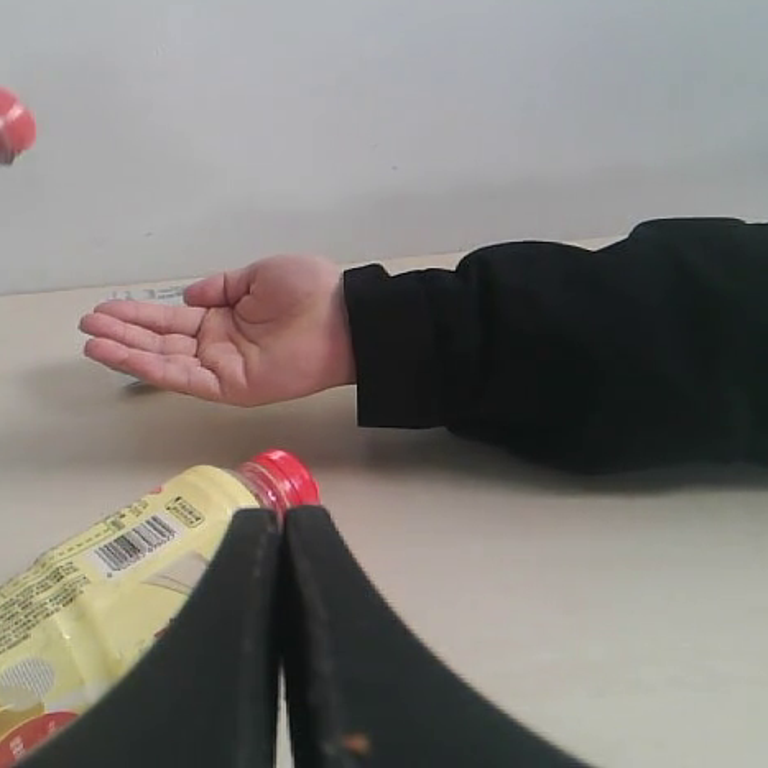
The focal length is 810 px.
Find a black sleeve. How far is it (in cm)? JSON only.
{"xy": [640, 352], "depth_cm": 35.5}
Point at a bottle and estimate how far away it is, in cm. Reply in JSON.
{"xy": [37, 661], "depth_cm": 22.3}
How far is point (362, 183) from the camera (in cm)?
67.0
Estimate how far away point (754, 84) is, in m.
0.619
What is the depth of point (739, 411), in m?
0.353
